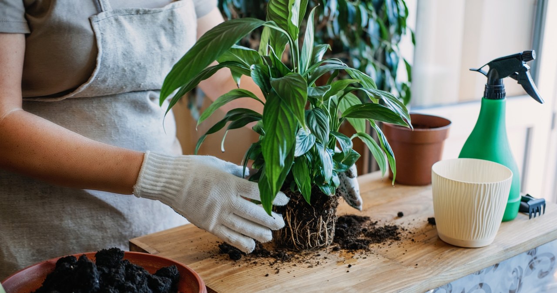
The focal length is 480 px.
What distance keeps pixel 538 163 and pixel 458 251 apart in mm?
1748

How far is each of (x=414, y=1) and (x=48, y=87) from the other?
5.15 ft

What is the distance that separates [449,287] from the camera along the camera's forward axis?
848mm

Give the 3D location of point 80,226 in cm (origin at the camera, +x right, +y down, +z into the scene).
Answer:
(-45, 18, 108)

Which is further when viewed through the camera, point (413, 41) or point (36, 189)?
point (413, 41)

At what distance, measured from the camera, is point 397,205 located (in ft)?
3.72

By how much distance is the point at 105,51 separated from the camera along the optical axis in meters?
1.01

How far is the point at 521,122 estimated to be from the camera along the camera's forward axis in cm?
220

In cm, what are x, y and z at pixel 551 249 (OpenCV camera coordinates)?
(59, 22, 102)

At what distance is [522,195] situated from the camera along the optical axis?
3.68 feet

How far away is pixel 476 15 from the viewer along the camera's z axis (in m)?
2.13

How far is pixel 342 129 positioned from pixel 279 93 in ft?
5.11

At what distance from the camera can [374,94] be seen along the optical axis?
79 centimetres

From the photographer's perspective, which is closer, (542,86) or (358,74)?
(358,74)

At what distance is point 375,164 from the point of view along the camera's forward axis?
6.77 feet

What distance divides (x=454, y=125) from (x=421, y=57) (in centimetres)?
35

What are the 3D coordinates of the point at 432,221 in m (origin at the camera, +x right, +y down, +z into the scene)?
(0.34, 0.16, 1.04)

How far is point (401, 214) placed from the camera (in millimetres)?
1077

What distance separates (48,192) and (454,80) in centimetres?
180

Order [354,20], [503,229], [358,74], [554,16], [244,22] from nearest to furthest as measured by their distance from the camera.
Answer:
1. [244,22]
2. [358,74]
3. [503,229]
4. [354,20]
5. [554,16]

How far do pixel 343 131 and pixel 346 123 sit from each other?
97 millimetres

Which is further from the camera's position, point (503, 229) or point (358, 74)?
point (503, 229)

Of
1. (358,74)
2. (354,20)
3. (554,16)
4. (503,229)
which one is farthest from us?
(554,16)
